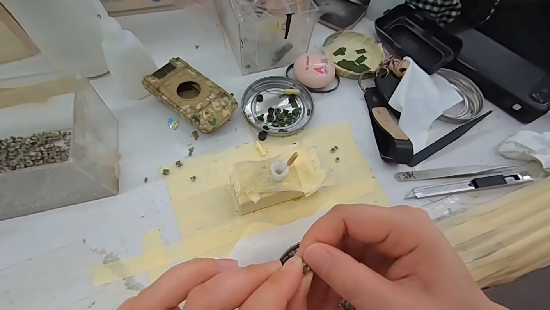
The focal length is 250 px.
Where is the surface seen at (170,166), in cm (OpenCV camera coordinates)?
(-10.3, 1.2, 24.9)

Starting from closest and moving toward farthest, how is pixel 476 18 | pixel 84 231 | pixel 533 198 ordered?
pixel 84 231 → pixel 533 198 → pixel 476 18

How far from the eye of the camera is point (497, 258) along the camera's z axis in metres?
0.225

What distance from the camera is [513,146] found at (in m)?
0.271

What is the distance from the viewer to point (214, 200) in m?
0.237

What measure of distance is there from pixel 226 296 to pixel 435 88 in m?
0.317

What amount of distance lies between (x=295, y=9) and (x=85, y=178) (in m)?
0.283

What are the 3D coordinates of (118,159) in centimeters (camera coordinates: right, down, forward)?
(-15.2, 0.5, 24.7)

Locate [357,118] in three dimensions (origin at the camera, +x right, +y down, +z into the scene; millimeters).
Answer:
(95, -43, 294)

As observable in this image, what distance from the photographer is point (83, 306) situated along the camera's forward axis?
0.634ft

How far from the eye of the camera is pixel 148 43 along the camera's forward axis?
1.044ft

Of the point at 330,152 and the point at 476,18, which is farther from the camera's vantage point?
the point at 476,18

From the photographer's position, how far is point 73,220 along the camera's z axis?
22.1 centimetres

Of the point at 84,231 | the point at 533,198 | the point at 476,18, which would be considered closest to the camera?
the point at 84,231

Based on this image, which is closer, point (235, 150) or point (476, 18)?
point (235, 150)

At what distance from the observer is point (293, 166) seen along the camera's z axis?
22.3 centimetres

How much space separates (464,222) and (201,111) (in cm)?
27.4

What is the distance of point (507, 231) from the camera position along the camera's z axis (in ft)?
0.770

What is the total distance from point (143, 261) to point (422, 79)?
0.348 m

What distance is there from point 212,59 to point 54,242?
0.247 metres

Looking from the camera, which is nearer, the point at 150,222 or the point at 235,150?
the point at 150,222

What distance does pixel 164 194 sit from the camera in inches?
9.37

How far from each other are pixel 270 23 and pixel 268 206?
0.186 metres
